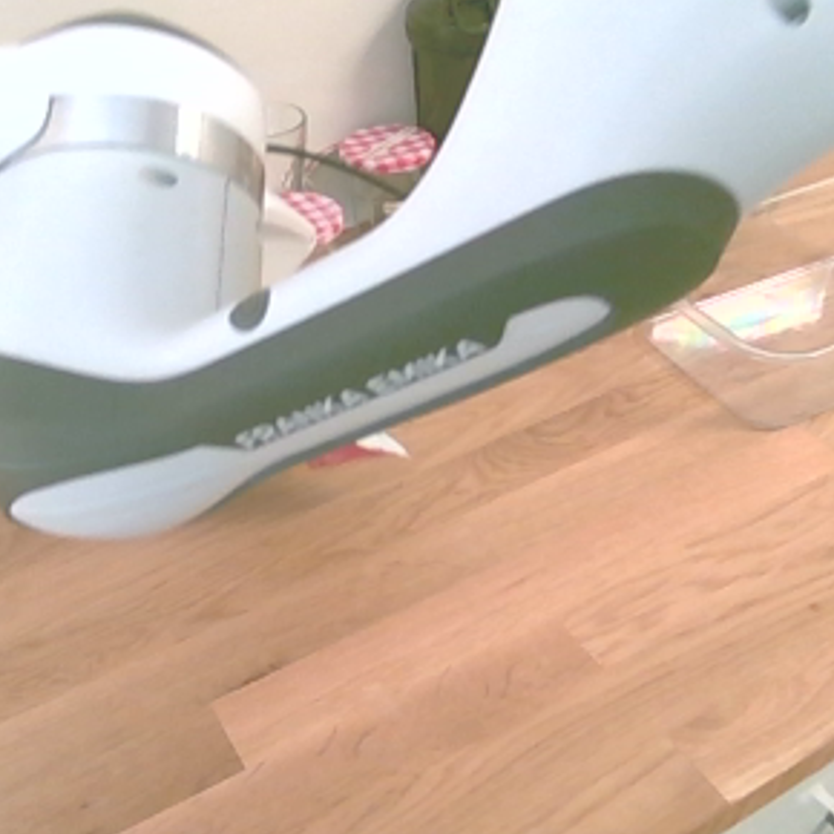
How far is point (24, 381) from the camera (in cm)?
33.6
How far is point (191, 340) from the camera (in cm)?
32.0
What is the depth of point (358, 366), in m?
0.29
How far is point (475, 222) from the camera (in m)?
0.27
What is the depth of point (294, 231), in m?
0.56
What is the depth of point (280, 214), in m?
0.54
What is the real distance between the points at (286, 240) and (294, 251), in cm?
1.2
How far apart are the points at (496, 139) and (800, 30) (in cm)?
6.9
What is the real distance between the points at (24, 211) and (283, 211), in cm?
19.4
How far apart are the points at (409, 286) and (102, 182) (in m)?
0.13
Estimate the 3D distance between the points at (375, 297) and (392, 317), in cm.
0.7
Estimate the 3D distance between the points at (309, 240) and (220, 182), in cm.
20.3
